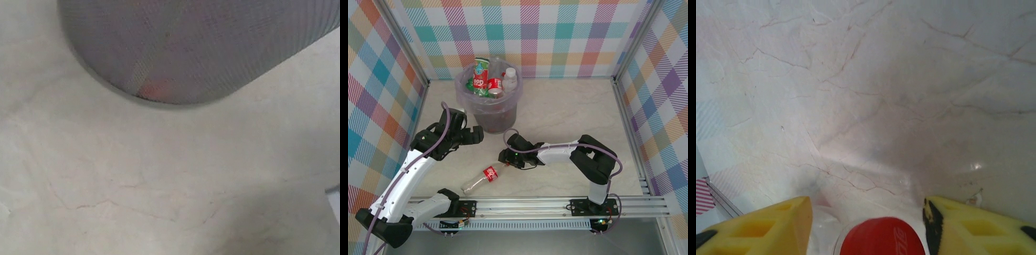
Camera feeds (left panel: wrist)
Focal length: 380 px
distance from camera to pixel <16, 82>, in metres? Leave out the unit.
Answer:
0.320
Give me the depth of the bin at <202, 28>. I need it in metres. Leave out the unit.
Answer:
0.204
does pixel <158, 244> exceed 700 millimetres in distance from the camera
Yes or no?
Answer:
No.
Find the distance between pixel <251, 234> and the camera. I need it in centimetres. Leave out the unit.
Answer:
34.1
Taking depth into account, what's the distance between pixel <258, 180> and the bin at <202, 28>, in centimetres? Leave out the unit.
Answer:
19.3
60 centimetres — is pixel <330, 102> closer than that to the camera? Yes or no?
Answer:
Yes.
